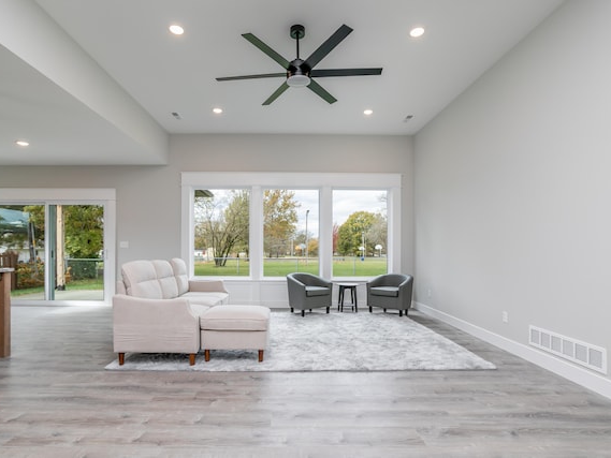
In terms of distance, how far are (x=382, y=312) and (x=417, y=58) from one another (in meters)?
3.85

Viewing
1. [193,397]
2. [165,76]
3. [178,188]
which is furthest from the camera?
[178,188]

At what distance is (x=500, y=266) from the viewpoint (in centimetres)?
404

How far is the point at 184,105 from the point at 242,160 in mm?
1582

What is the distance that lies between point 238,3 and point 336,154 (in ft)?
12.5

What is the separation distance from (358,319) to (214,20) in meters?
4.28

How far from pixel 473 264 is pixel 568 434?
258 centimetres

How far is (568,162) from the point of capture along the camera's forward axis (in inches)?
123

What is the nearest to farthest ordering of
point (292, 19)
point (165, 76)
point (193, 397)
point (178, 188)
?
point (193, 397) < point (292, 19) < point (165, 76) < point (178, 188)

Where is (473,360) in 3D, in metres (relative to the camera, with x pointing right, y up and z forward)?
(1.61, -1.27, 3.51)

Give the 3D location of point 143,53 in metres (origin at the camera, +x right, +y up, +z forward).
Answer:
(-1.70, 1.84, 3.71)

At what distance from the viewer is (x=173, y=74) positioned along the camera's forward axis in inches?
166

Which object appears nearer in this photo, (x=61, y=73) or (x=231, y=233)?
(x=61, y=73)

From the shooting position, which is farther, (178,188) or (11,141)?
(178,188)

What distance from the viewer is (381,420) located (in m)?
2.35

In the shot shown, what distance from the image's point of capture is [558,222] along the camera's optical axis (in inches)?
127

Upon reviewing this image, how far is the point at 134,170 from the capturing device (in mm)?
6493

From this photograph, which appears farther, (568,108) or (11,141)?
(11,141)

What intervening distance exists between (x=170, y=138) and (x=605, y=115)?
19.8 feet

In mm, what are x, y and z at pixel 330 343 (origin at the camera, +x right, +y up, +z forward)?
(277, -1305, 4092)

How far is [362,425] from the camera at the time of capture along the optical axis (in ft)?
7.52

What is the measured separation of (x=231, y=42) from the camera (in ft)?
11.7

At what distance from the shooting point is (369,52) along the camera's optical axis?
381 cm
